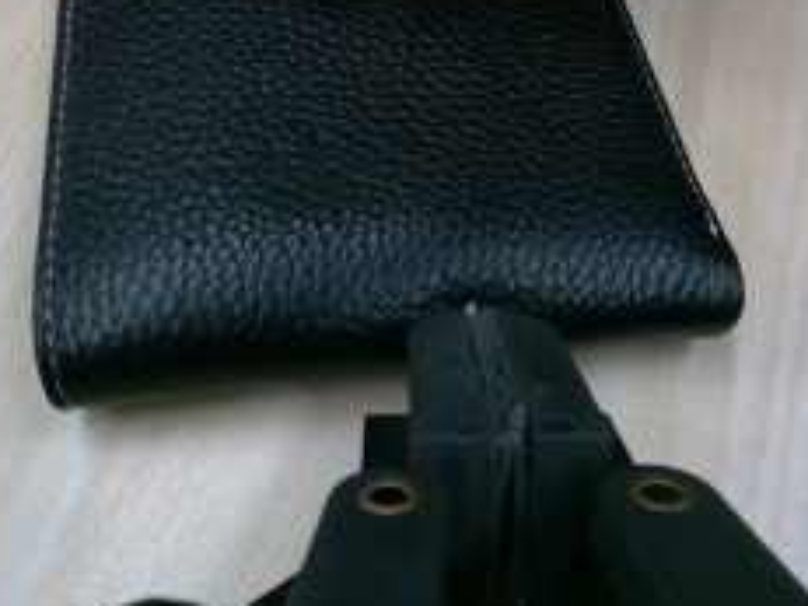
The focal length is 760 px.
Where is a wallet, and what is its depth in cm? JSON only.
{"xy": [369, 148], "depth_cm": 10.4}
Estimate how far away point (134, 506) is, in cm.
10.8
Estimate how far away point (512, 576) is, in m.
0.074
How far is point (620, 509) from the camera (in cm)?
6.4
